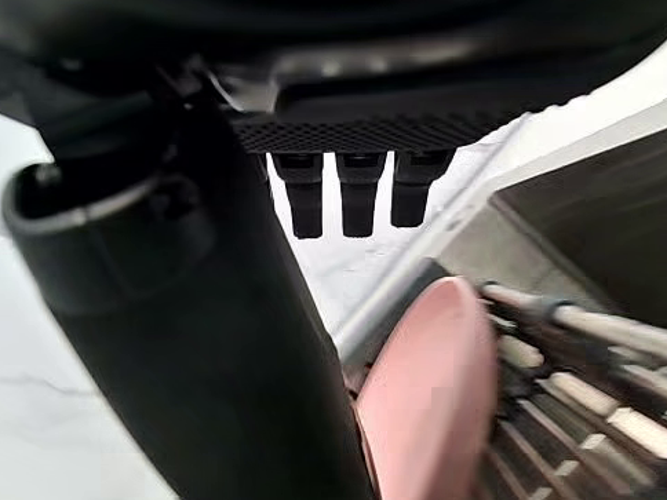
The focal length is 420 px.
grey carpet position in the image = Not visible.
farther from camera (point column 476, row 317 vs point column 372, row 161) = point column 476, row 317
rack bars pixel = column 596, row 393
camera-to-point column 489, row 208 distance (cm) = 32.7
